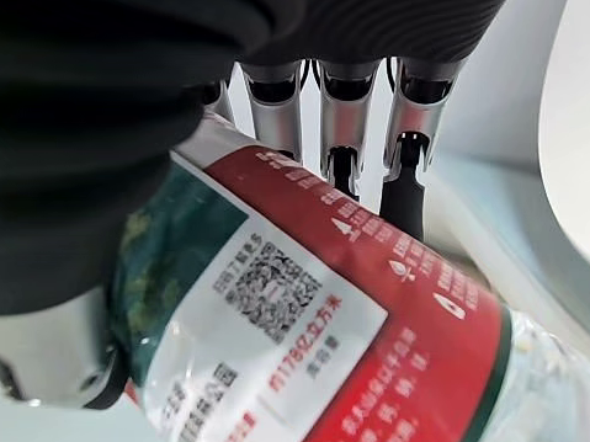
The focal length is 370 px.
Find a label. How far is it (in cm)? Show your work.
Position in the image: (355, 353)
Edges: (184, 298), (507, 354)
Span in pixels = √((507 − 184)² + (354 − 298)²) = 328 px
Physical span ≈ 6.3 cm
Depth = focal length × physical span ÷ span in pixels = 370 × 6.3 ÷ 328 = 7.1 cm
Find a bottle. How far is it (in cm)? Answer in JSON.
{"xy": [292, 333], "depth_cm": 6.9}
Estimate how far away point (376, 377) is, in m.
0.07
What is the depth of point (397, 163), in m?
0.13
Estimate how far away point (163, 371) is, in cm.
6.9
